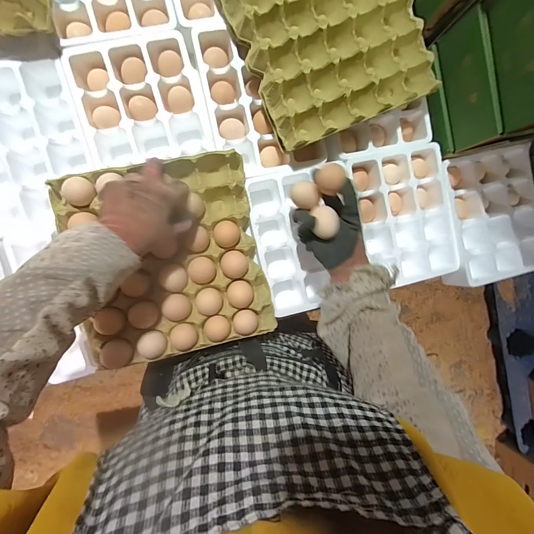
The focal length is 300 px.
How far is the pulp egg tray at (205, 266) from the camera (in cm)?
45.6
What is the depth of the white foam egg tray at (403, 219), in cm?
56.6
